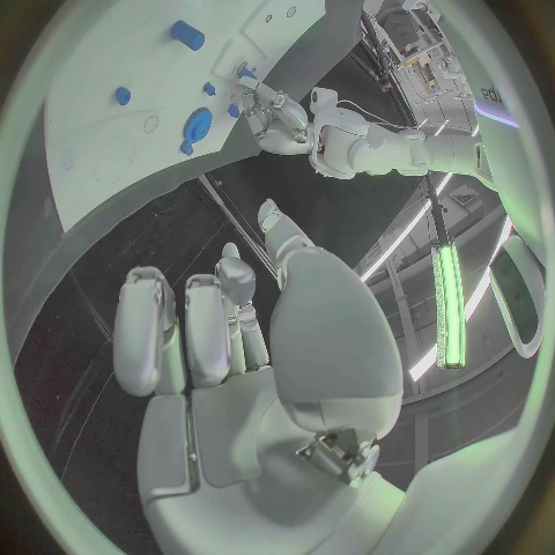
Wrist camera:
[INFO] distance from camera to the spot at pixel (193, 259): 0.790 m
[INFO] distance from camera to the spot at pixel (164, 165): 0.228 m
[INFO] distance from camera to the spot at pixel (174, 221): 0.687 m
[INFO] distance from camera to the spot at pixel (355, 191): 1.061 m
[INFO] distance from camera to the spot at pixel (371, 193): 1.059 m
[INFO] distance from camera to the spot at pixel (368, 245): 1.223 m
